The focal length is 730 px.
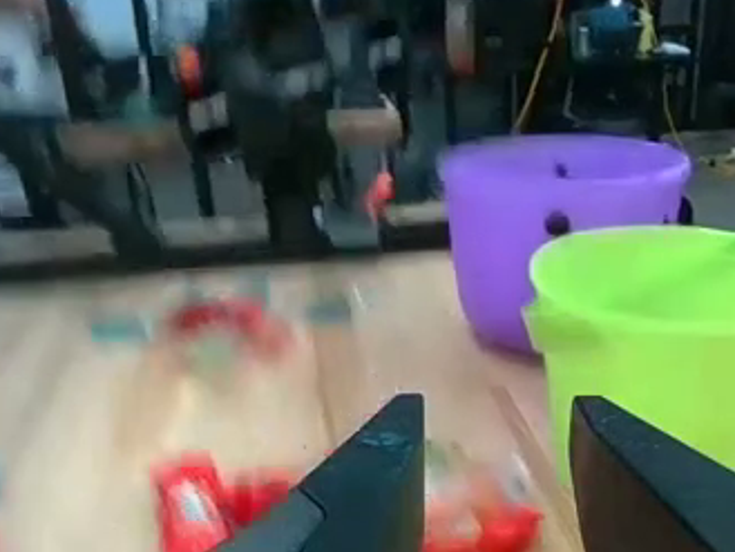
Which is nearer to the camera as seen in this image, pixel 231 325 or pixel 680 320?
pixel 680 320

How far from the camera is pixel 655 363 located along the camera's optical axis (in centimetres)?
29.6

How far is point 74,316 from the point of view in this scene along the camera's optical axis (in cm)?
65.2

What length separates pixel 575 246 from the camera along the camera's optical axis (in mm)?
394

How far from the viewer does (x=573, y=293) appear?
39.5 centimetres

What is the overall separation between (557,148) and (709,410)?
1.109ft

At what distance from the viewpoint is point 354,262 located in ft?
2.428

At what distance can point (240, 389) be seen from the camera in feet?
1.641

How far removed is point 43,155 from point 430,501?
544 mm

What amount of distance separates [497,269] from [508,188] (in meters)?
0.062

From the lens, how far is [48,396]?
51.2 cm

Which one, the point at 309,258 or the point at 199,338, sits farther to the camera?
the point at 309,258

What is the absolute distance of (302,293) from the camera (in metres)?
0.666

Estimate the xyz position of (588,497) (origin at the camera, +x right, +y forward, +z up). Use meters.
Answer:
(0.030, 0.094, -0.030)

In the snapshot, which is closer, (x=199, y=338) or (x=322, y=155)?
(x=199, y=338)

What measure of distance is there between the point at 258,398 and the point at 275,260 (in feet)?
0.954

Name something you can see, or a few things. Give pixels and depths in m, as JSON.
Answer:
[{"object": "candy", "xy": [217, 506], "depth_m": 0.368}]

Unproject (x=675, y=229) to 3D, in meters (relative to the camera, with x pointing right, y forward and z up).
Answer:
(0.181, 0.412, 0.028)
